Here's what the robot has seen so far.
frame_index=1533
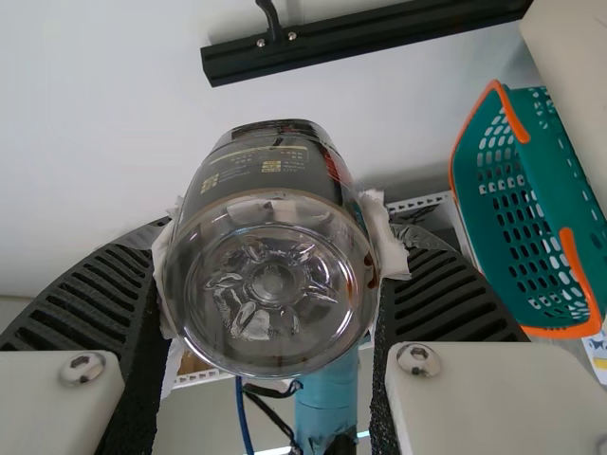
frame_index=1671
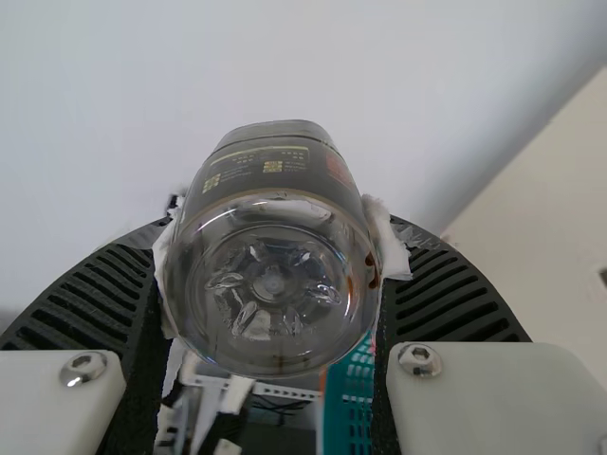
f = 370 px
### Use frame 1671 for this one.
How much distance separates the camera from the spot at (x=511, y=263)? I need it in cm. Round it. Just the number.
47

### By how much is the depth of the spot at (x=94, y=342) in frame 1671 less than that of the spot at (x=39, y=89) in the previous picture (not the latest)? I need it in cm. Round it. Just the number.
47

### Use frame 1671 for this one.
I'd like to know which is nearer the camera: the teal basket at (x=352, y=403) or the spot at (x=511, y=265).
spot at (x=511, y=265)

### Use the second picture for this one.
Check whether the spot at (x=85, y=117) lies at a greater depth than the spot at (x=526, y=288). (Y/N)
Y

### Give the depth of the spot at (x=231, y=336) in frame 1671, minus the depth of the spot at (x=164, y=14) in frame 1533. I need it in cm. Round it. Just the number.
-37

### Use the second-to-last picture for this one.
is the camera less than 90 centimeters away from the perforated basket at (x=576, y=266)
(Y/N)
Y

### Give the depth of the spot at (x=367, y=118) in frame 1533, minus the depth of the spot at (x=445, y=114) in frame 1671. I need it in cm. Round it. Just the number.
30

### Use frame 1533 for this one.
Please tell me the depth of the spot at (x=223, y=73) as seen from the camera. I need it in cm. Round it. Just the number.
52

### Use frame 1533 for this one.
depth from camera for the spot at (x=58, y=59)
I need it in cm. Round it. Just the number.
50

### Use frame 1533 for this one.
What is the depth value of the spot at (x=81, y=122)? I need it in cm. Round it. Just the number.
63

